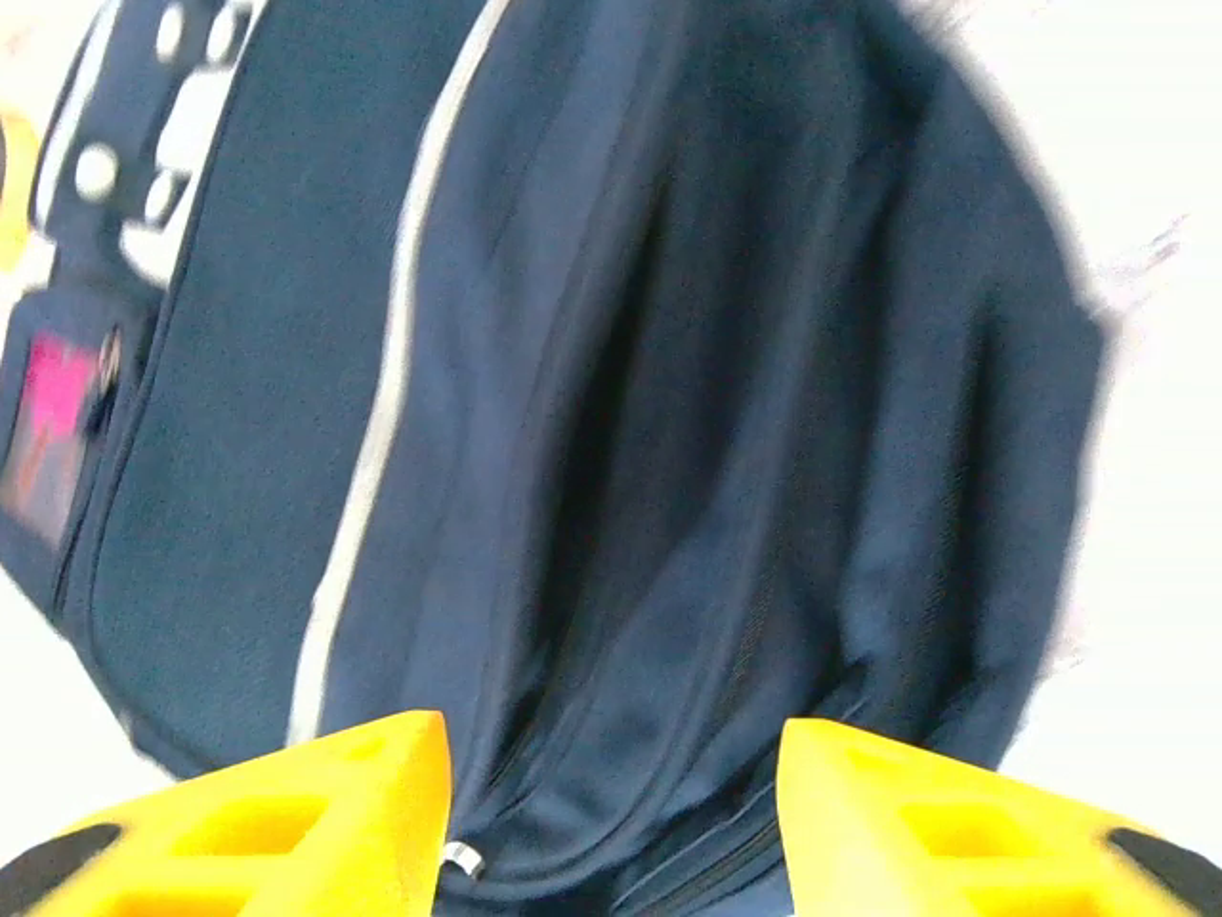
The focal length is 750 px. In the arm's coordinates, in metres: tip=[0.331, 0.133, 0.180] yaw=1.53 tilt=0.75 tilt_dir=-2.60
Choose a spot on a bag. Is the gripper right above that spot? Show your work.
Bag: at (596, 381)
Spot straight below the gripper: (791, 684)
Gap right in the picture ≈ -0.030 m
Gap up in the picture ≈ 0.065 m
Picture right, in the arm's axes = (cos(yaw), sin(yaw)) = (cos(1.53), sin(1.53)) = (0.041, 0.999)
Picture up, in the arm's axes = (-sin(yaw), cos(yaw)) = (-0.999, 0.041)
Move = gap right · picture right + gap up · picture up = -0.030 · (0.041, 0.999) + 0.065 · (-0.999, 0.041) = (-0.066, -0.027) m
New position = tip + move = (0.331, 0.133) + (-0.066, -0.027) = (0.265, 0.106) m
Distance to move = √((-0.066)² + (-0.027)²) = 0.071 m
Lined up (within 0.02 m)? 0.071 ≥ 0.02, so no
